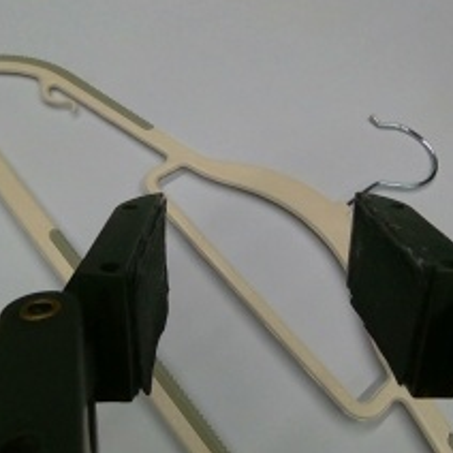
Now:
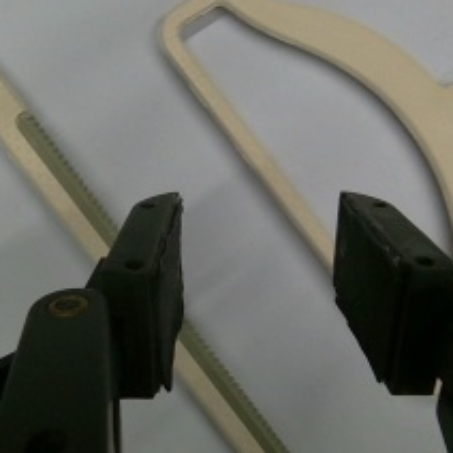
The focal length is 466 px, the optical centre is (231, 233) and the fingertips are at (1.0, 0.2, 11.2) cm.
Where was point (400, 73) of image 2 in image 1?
[305, 199]
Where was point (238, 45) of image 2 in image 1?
[198, 191]
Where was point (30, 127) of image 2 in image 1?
[58, 237]
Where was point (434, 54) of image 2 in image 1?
[328, 186]
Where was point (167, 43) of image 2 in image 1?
[149, 189]
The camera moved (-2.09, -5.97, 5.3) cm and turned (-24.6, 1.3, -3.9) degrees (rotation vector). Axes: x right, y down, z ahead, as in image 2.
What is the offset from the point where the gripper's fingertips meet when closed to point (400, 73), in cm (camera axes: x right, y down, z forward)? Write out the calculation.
Same point in image 1: (305, 199)
Lens distortion: small
Corrected for the turn = (305, 199) rotated by (24.6, -1.3, 3.9) degrees = (313, -16)
Disparity in y = -16 - 73 = -89 px
Pixels from centre = -16 - 233 = -249 px
Depth = (focal length * move down - pixels from centre * move ahead) / disparity = (466 * (-5.97) - (-249) * 5.3) / (-89) = (-2782.02 - (-1319.7)) / (-89) = -1462.32 / (-89) = 16.4 cm
Right of the camera = (x - centre x) * depth / focal length = (400 - 231) * 16.4 / 466 = 5.9 cm
Down from the camera = (y - centre y) * depth / focal length = (73 - 233) * 16.4 / 466 = -5.6 cm
From the fingertips = (right, down, depth) - fingertips = (5.9, -5.6, 16.4) - (1.0, 0.2, 11.2) = (4.9, -5.8, 5.2) cm
Would the fingertips close on that exact spot? no
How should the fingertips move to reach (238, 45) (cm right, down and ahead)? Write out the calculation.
Same point in image 1: (198, 191)
Lens distortion: small
Corrected for the turn = (198, 191) rotated by (24.6, -1.3, 3.9) degrees = (192, -37)
Disparity in y = -37 - 45 = -82 px
Pixels from centre = -37 - 233 = -270 px
Depth = (focal length * move down - pixels from centre * move ahead) / disparity = (466 * (-5.97) - (-270) * 5.3) / (-82) = (-2782.02 - (-1431)) / (-82) = -1351.02 / (-82) = 16.5 cm
Right of the camera = (x - centre x) * depth / focal length = (238 - 231) * 16.5 / 466 = 0.2 cm
Down from the camera = (y - centre y) * depth / focal length = (45 - 233) * 16.5 / 466 = -6.7 cm
From the fingertips = (right, down, depth) - fingertips = (0.2, -6.7, 16.5) - (1.0, 0.2, 11.2) = (-0.8, -6.9, 5.3) cm
Would the fingertips close on that exact spot? no
